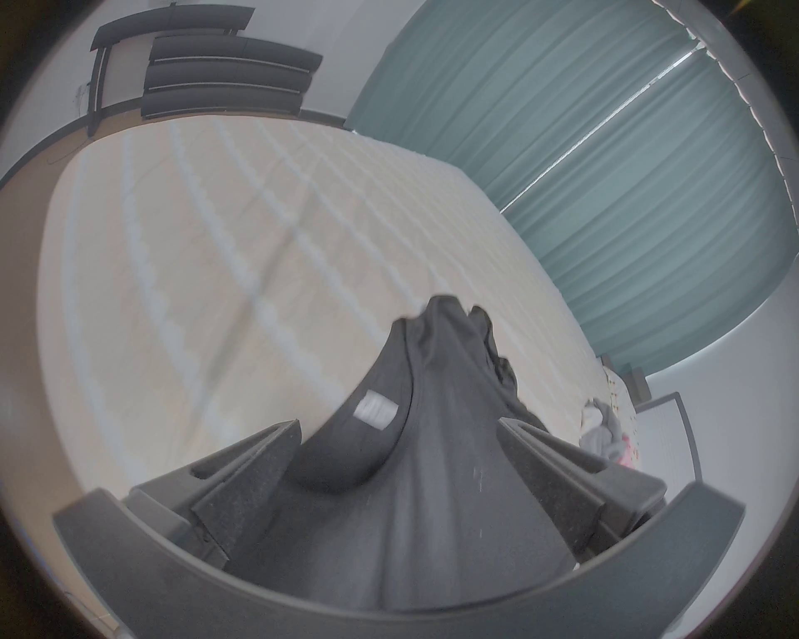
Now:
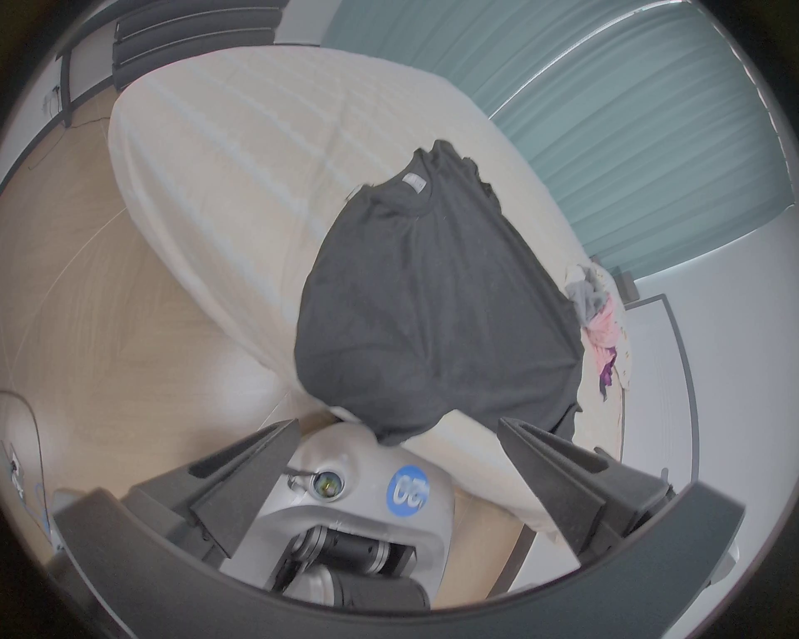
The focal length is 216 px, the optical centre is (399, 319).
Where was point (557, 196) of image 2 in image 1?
[568, 295]
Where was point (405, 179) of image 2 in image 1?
[358, 410]
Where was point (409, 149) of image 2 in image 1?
[386, 316]
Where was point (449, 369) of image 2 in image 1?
out of view
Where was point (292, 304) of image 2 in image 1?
out of view
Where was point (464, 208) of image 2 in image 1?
[459, 423]
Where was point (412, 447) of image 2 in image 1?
out of view
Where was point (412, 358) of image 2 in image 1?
out of view
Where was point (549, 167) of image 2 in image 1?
[561, 264]
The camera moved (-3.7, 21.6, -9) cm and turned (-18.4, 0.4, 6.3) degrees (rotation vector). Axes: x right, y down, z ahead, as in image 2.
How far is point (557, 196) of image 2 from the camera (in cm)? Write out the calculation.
Same point in image 1: (568, 295)
Lens distortion: too large to triangulate
Depth ≈ 122.3 cm
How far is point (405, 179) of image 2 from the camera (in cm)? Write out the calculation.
Same point in image 1: (358, 410)
Lens distortion: too large to triangulate
Depth ≈ 27.0 cm
